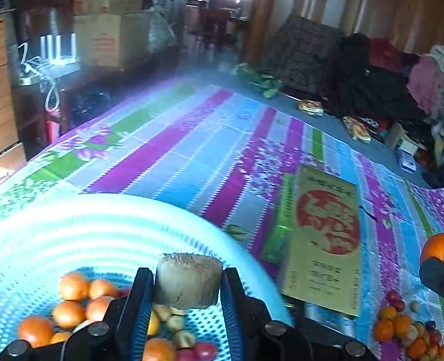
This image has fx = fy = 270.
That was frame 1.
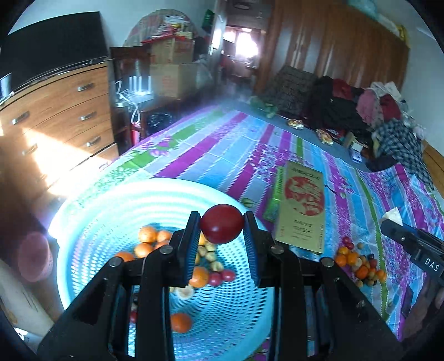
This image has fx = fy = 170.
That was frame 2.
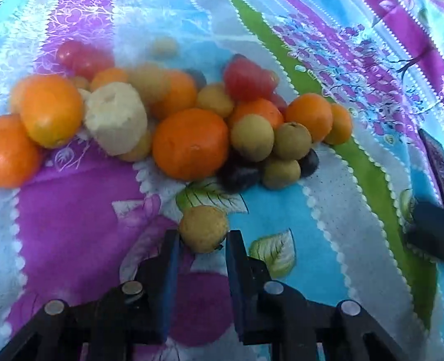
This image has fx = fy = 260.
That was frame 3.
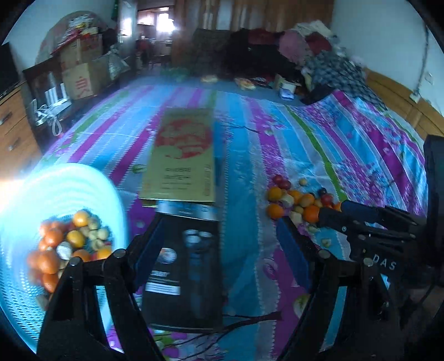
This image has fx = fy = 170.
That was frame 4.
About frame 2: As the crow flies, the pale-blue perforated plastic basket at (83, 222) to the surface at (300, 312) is 31 centimetres.
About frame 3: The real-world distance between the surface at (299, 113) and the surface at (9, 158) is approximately 17 centimetres.
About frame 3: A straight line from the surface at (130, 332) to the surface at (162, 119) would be 11 centimetres long.
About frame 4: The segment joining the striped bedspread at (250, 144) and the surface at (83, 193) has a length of 49 centimetres.
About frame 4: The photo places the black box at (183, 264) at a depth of 18 centimetres.
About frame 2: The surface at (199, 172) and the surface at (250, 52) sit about 221 centimetres from each other.
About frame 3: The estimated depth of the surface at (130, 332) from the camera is 6 centimetres.
